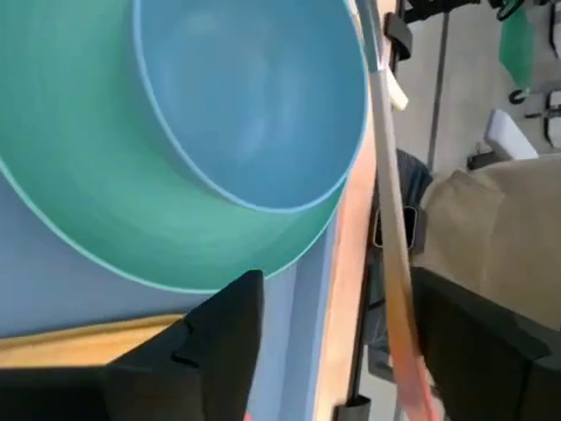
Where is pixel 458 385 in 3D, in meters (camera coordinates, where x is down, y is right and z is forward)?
(0.037, 0.037, 0.077)

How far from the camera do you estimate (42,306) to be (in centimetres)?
20.2

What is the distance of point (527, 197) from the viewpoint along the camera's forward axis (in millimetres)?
627

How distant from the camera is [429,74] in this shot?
2233 mm

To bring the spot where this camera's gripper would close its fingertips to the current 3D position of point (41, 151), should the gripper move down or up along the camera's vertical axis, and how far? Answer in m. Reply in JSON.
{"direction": "up", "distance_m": 0.049}

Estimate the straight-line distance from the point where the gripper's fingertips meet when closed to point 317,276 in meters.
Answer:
0.22

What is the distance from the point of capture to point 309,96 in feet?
0.87

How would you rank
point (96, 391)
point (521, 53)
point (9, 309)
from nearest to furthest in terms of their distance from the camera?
1. point (96, 391)
2. point (9, 309)
3. point (521, 53)

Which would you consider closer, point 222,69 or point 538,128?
point 222,69

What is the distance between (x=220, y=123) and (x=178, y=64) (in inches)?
1.73

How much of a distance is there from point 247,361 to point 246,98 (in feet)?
0.69

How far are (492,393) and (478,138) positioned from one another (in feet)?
10.15

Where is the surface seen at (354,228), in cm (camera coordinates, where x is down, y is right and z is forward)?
(1.9, 7.7, 38.8)

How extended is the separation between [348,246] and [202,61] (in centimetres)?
22.4

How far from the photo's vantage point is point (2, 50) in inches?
6.79

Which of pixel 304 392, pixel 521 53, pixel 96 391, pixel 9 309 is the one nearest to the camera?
pixel 96 391

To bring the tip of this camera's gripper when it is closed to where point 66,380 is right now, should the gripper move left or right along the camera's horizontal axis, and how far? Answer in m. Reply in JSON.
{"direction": "left", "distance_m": 0.035}

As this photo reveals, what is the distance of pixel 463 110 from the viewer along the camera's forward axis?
256.7 cm

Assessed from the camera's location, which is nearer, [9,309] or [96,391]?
[96,391]

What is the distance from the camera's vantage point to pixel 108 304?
224 millimetres

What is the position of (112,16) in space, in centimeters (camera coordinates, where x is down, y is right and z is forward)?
(-10.5, -9.1, 20.9)

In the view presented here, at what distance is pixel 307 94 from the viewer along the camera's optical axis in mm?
264

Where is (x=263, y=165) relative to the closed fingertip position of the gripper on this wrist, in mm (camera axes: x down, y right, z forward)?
(-50, -26, 146)

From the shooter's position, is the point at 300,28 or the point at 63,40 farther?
the point at 300,28

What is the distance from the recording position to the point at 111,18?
20.9cm

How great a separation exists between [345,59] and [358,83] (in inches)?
0.75

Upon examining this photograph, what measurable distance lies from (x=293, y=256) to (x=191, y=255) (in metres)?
0.08
